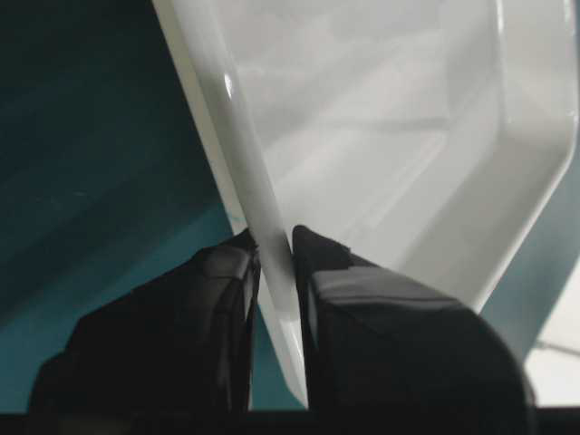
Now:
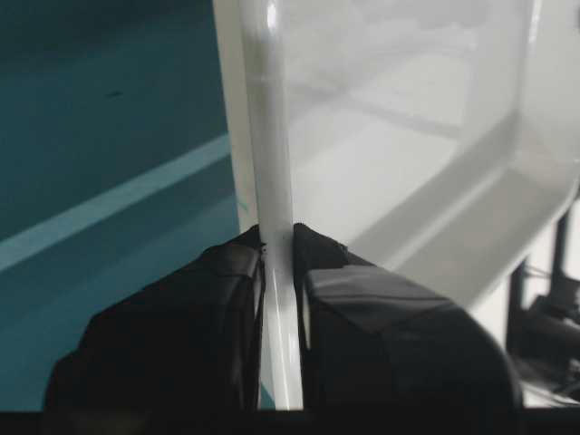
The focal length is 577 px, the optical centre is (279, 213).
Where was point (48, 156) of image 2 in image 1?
[134, 254]
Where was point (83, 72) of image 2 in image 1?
[158, 133]
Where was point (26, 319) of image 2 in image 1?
out of view
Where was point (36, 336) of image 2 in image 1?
out of view
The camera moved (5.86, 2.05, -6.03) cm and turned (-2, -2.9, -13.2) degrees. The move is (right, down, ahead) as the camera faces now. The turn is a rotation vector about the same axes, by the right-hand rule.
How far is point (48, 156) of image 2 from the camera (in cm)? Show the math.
Same point in image 1: (134, 254)
Lens distortion: small
Without the rotation = (134, 254) rotated by (2, 2.9, 13.2) degrees = (161, 203)
Shift in x = 161 - 48 = 113 px
Pixels from centre = 161 - 279 = -118 px
Depth = (focal length * move right - pixels from centre * move ahead) / shift = (577 * 5.86 - (-118) * (-6.03)) / 113 = (3381.22 - 711.54) / 113 = 2669.68 / 113 = 23.6 cm
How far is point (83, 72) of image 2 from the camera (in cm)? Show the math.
Same point in image 1: (158, 133)
Lens distortion: small
Without the rotation = (158, 133) rotated by (2, 2.9, 13.2) degrees = (211, 91)
Shift in x = 211 - 83 = 128 px
Pixels from centre = 211 - 279 = -68 px
Depth = (focal length * move right - pixels from centre * move ahead) / shift = (577 * 5.86 - (-68) * (-6.03)) / 128 = (3381.22 - 410.04) / 128 = 2971.18 / 128 = 23.2 cm
